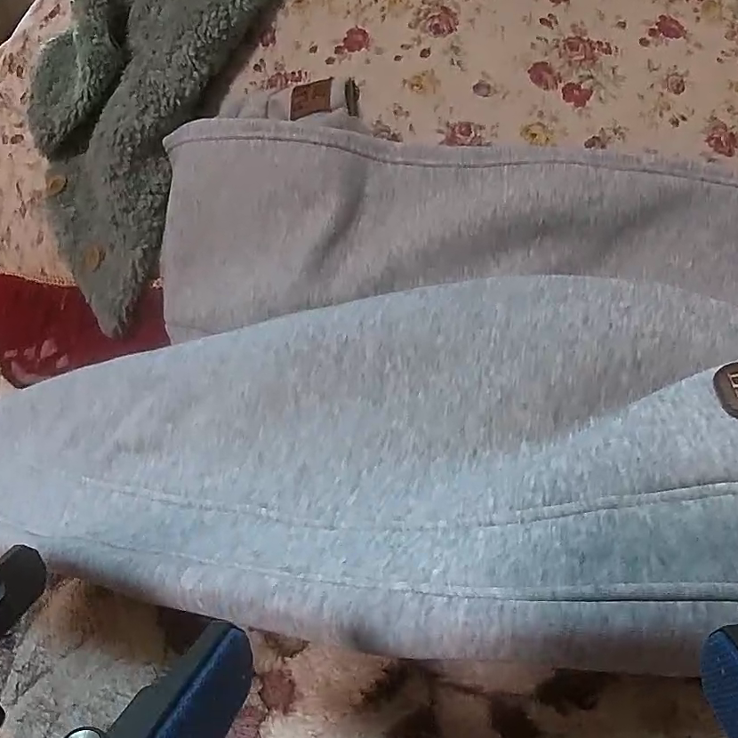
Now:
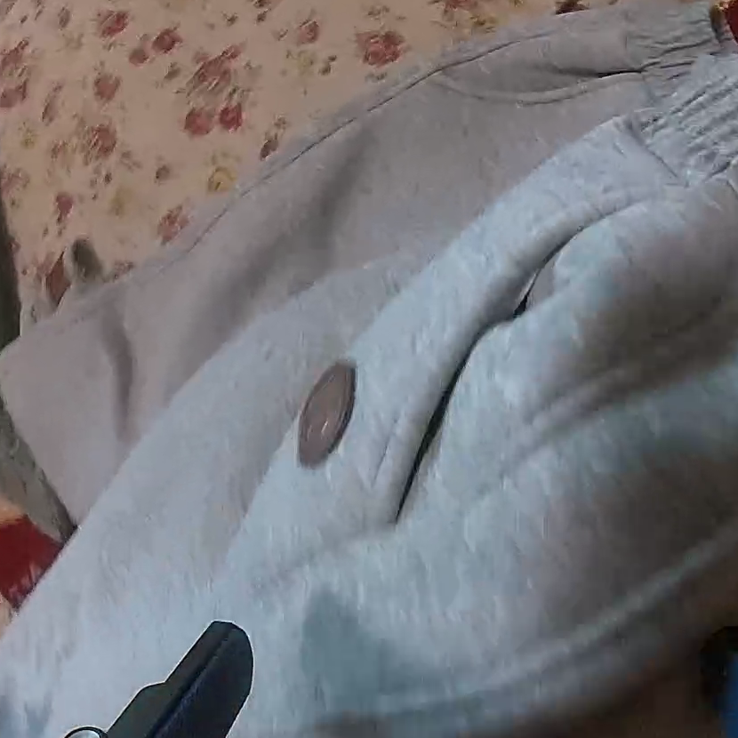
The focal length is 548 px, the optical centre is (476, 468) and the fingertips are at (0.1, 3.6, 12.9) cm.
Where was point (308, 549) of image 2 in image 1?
out of view
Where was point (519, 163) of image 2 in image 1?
out of view
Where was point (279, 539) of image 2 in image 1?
[697, 455]
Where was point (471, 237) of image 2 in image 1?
out of view
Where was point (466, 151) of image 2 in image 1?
out of view
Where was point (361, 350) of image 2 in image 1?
out of view
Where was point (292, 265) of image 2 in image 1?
[571, 247]
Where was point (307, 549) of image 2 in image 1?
[736, 472]
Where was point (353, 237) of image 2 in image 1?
[625, 261]
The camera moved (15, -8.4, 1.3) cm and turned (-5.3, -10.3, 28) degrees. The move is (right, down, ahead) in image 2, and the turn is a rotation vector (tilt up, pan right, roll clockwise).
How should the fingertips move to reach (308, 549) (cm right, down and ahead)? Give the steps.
Same point in image 1: out of view, so can't triangulate
Depth by eye ≈ 14.0 cm
Right of the camera ≈ -4.5 cm
Down from the camera ≈ 2.1 cm
From the fingertips = (right, down, depth) - fingertips = (-4.5, 2.1, 14.0) - (0.1, 3.6, 12.9) = (-4.6, -1.5, 1.1) cm
Between the fingers? maybe
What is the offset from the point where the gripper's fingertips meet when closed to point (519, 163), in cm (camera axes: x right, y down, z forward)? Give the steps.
Same point in image 1: out of view, so can't triangulate
Depth by eye ≈ 26.1 cm
Right of the camera ≈ 2.3 cm
Down from the camera ≈ -16.4 cm
From the fingertips = (right, down, depth) - fingertips = (2.3, -16.4, 26.1) - (0.1, 3.6, 12.9) = (2.2, -20.0, 13.2) cm
Between the fingers? no
